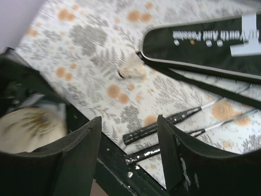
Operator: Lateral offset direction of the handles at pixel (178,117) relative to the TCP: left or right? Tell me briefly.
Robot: For the handles at pixel (178,117), it's right.
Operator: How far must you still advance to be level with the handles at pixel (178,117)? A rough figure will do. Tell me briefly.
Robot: The handles at pixel (178,117): 132 mm.
